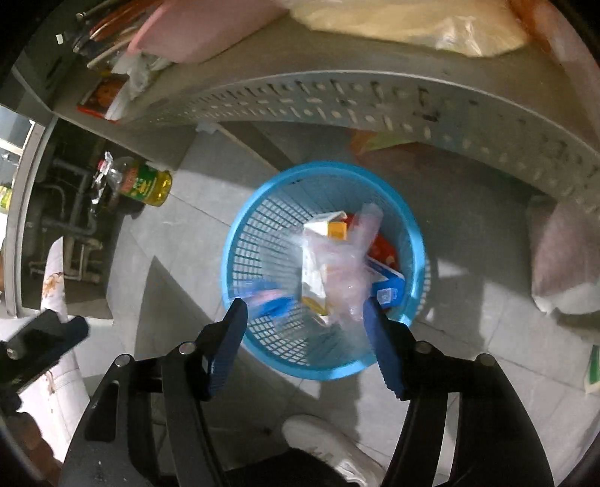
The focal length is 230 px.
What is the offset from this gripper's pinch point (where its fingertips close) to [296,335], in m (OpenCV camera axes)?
(-0.015, 0.088, 0.176)

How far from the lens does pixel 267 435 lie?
445mm

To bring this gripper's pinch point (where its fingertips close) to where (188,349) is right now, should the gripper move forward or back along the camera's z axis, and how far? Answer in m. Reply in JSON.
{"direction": "back", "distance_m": 0.056}

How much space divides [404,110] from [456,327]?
1.263ft

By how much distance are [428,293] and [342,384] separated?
0.817 ft

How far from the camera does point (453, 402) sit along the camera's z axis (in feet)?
0.982

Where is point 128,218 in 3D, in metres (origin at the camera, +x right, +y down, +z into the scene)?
(-1.040, -0.162, 1.048)

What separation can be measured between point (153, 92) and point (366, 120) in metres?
0.424

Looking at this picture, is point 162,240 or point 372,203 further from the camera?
point 162,240

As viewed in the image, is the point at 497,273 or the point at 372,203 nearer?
the point at 372,203

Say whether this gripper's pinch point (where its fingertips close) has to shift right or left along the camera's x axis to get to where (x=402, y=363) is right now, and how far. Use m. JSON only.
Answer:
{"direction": "right", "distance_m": 0.033}

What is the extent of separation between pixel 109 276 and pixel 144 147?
0.988 meters

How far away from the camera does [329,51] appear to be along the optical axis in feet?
0.340

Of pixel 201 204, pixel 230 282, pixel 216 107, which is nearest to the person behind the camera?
pixel 216 107

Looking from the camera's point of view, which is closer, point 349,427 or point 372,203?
point 372,203

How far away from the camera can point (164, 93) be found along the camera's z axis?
246 millimetres

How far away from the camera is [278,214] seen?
1.138ft

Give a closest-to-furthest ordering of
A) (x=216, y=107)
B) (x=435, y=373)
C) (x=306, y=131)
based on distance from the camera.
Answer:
1. (x=435, y=373)
2. (x=216, y=107)
3. (x=306, y=131)

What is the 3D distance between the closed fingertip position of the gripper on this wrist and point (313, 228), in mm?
173

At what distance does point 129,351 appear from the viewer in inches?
32.93

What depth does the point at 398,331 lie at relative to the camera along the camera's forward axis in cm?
8.7

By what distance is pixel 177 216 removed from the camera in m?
0.768

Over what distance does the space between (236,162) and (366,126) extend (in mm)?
609

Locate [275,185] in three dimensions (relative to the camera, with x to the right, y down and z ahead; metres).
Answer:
(-0.042, -0.083, 0.302)

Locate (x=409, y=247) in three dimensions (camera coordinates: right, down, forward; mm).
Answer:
(104, 1, 217)

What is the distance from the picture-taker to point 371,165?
17.83 inches

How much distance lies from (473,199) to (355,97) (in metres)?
0.378
